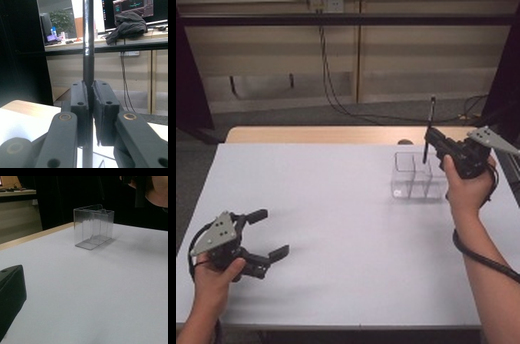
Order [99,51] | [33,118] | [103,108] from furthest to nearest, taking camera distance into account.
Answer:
1. [99,51]
2. [33,118]
3. [103,108]

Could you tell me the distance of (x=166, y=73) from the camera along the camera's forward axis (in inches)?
50.63

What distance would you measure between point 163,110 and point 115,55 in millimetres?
723

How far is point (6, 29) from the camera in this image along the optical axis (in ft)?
4.35

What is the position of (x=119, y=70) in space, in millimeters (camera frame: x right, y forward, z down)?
(320, 1414, -125)

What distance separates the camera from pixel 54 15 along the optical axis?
3.23 metres

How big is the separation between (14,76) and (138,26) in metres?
1.20

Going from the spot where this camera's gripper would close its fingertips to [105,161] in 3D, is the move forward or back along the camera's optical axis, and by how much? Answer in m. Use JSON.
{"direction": "forward", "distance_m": 0.055}

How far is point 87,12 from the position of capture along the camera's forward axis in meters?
0.10

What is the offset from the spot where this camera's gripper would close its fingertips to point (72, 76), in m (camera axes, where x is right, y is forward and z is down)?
(-0.133, 1.566, -0.088)

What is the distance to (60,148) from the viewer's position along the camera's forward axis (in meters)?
0.05

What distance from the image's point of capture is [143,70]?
4.372 feet

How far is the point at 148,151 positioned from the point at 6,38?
154.1cm

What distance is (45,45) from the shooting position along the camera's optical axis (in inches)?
66.75

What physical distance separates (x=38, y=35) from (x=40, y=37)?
2.1cm

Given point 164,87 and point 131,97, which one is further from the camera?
point 131,97

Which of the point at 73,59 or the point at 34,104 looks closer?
the point at 34,104

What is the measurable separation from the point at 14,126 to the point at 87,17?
0.41m

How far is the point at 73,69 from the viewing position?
163.7 centimetres

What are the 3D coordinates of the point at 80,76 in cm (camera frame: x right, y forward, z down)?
(-4.5, 163.7, -7.9)

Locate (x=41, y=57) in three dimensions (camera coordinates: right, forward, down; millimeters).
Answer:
(-377, 1308, -235)

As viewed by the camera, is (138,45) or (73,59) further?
(73,59)

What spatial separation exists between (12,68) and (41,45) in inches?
16.83

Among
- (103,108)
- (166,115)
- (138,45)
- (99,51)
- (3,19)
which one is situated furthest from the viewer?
(166,115)

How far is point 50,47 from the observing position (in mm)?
1539

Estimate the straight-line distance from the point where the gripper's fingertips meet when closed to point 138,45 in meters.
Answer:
0.90

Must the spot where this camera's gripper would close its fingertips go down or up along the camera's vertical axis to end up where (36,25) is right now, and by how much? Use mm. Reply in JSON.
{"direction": "up", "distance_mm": 490}
